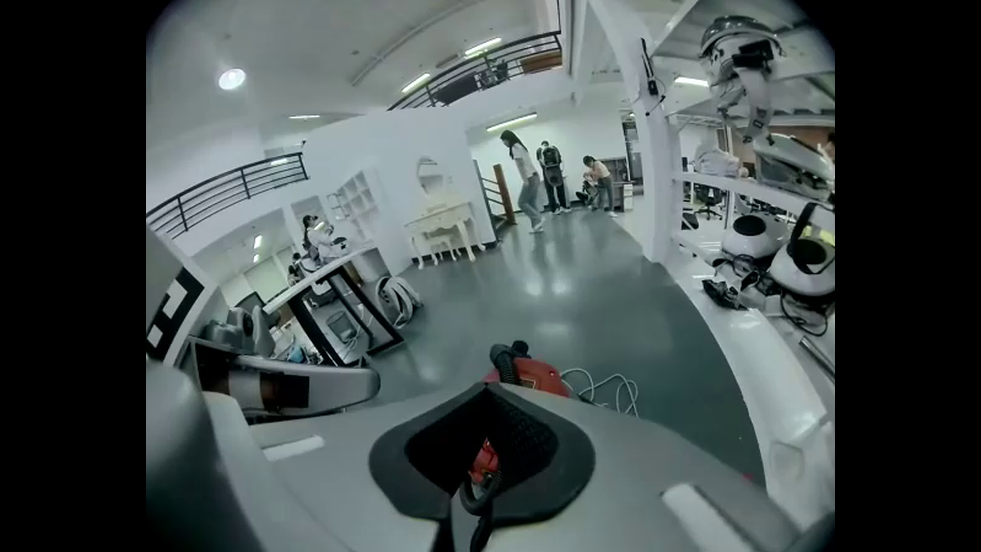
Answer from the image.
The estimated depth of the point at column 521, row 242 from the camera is 2.72 m.
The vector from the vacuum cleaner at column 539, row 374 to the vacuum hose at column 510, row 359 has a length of 0.08 m.
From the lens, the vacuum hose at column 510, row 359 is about 0.38 m away.
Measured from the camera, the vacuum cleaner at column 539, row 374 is 0.38 m away.
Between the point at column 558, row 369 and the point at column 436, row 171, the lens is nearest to the point at column 558, row 369.
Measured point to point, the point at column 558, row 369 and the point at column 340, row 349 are 1.97 m apart.
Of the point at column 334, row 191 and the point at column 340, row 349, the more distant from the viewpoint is the point at column 334, row 191.
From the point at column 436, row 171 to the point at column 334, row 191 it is 2.45 m.
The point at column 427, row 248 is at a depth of 3.08 m.
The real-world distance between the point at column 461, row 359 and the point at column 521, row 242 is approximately 2.04 m.
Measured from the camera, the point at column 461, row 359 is 1.05 m away.
